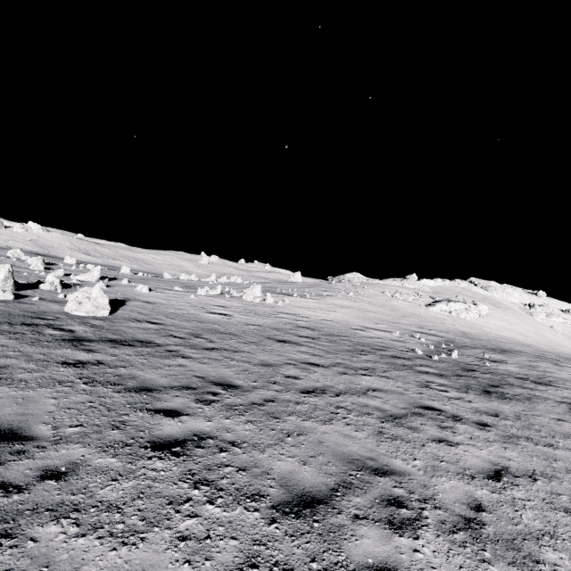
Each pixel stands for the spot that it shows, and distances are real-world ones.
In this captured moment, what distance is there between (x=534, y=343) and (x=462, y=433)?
140 ft

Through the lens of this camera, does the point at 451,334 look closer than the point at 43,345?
No

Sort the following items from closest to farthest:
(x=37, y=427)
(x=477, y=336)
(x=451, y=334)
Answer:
(x=37, y=427)
(x=451, y=334)
(x=477, y=336)

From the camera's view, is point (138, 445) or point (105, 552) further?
point (138, 445)

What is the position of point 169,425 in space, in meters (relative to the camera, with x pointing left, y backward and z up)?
(2.01, -4.98, -2.43)

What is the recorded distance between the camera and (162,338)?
34.3ft

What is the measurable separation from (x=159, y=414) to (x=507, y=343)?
121 ft

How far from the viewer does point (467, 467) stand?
211 inches

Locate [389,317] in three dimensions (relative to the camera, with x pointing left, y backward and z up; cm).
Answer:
(-1119, -3075, -341)

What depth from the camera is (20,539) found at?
8.64 feet

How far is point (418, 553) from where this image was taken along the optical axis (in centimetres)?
330

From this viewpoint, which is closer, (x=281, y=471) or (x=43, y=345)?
(x=281, y=471)

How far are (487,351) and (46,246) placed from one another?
83.9m

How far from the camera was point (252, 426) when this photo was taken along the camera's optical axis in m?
5.43

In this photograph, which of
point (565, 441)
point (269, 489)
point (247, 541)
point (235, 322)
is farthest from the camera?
point (235, 322)

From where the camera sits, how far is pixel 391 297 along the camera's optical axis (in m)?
45.6

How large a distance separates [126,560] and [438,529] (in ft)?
12.1

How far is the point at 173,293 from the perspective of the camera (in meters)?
23.6

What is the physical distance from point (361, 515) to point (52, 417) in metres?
4.88

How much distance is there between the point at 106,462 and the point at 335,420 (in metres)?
4.34

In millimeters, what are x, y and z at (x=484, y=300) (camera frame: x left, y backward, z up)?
(-45586, -65562, -3381)

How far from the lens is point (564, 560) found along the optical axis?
11.8 ft

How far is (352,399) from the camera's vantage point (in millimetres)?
7777
